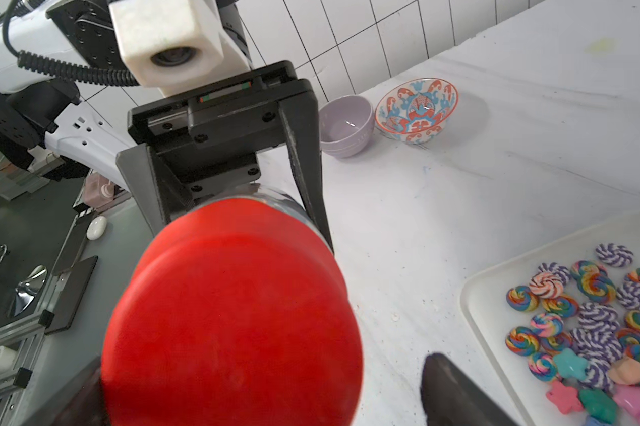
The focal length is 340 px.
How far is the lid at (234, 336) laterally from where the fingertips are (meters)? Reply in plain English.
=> 0.008 meters to the left or so.
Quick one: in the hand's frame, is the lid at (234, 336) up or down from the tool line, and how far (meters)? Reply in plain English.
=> Move 0.025 meters up.
